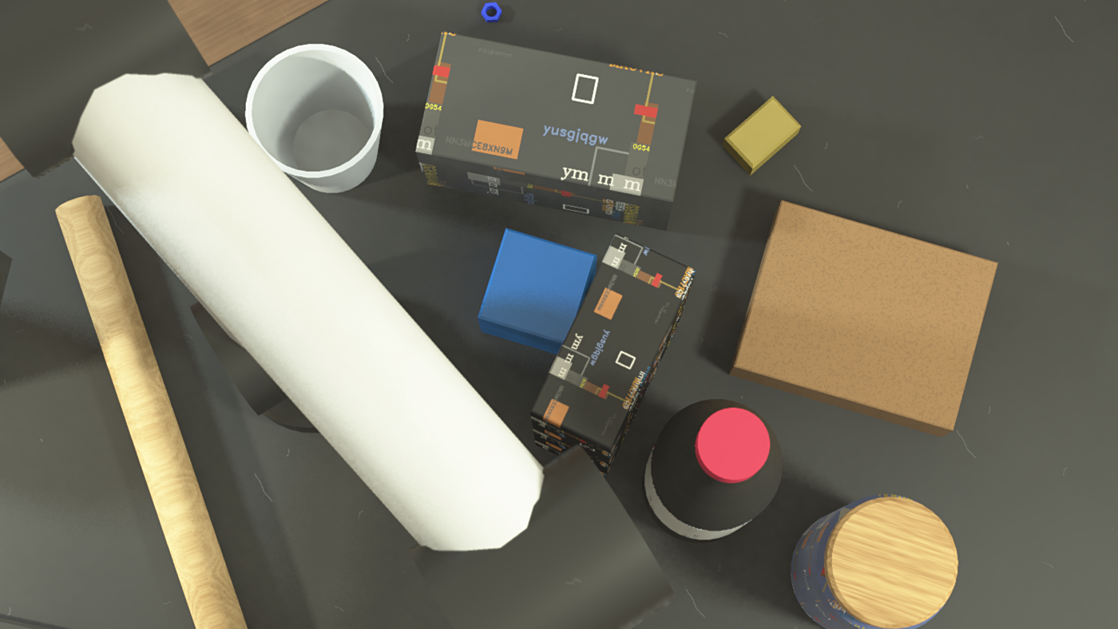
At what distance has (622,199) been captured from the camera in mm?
1042

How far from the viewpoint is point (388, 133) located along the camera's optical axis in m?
1.108

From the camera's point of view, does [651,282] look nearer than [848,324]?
Yes

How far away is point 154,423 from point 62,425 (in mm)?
60

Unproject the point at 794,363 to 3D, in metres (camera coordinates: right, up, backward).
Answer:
(0.122, -0.025, -1.051)

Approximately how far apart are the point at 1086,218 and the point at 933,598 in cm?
27.3

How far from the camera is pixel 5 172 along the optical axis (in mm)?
1886

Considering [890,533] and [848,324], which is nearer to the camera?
[890,533]

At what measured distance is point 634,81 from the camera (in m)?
1.035

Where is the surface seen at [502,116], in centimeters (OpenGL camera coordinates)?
(-2.9, 10.1, -103.3)

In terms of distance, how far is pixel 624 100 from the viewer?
1034 mm

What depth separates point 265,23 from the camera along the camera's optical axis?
1.908m

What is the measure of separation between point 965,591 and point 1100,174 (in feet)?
0.779

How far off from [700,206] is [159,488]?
0.323 m

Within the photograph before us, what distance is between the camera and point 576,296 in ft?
3.421

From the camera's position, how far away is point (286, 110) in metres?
1.077

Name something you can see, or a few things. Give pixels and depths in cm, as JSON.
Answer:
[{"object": "box", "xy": [864, 319], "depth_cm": 105.5}]
